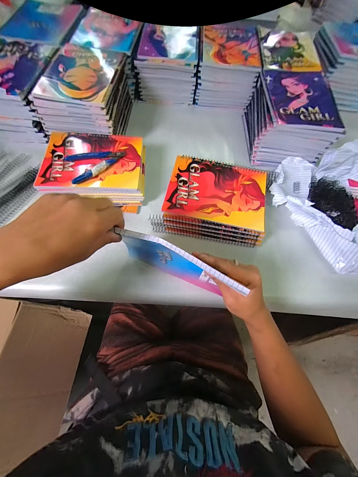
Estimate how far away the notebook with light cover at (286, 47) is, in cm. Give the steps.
Edges: (260, 49), (317, 53)
Real size ≈ 14.9 cm
Size in pixels = sqrt((317 - 260)^2 + (53 - 49)^2) = 57 px
Focal length ≈ 200 px
Depth = focal length * real size / size in pixels = 200 * 14.9 / 57 = 52.3 cm
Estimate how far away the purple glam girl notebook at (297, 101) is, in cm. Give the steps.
Edges: (262, 71), (343, 133)
Real size ≈ 22.8 cm
Size in pixels = sqrt((343 - 262)^2 + (133 - 71)^2) = 102 px
Depth = focal length * real size / size in pixels = 200 * 22.8 / 102 = 44.7 cm
